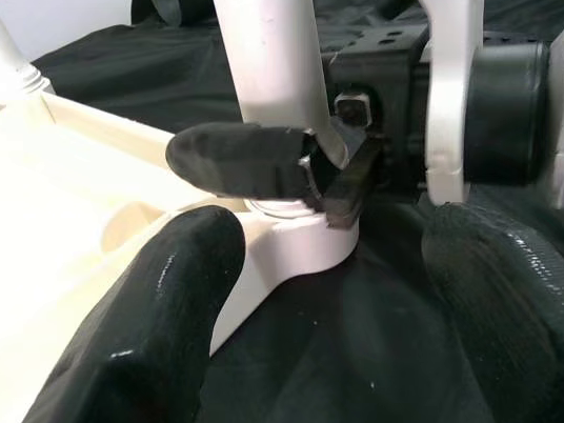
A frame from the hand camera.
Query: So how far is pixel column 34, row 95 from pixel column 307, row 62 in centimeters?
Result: 27.7
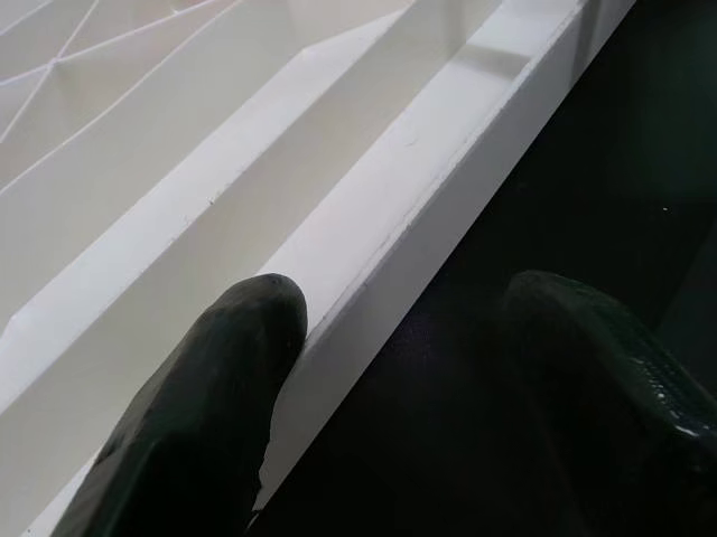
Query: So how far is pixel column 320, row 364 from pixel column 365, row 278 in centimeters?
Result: 2.1
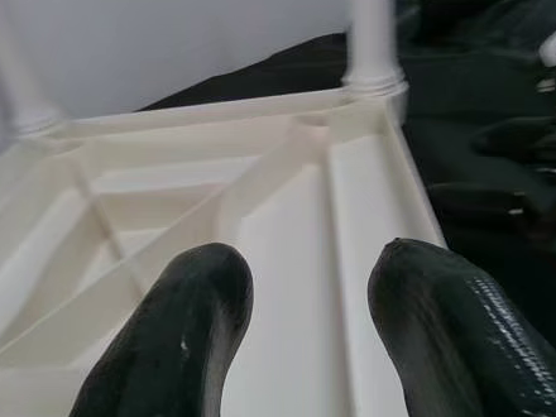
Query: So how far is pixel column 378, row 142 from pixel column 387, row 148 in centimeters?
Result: 1.4
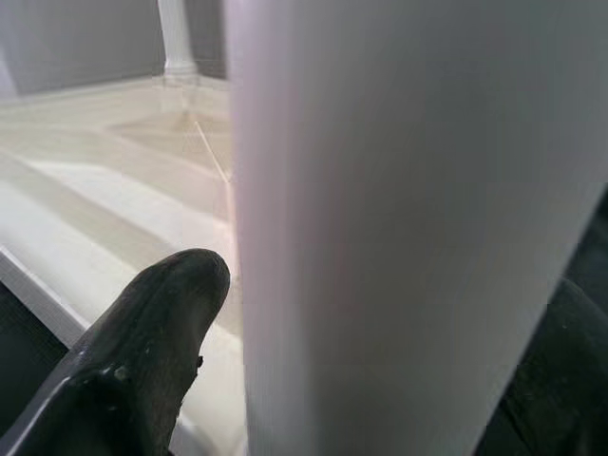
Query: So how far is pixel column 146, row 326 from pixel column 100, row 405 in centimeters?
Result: 1.3
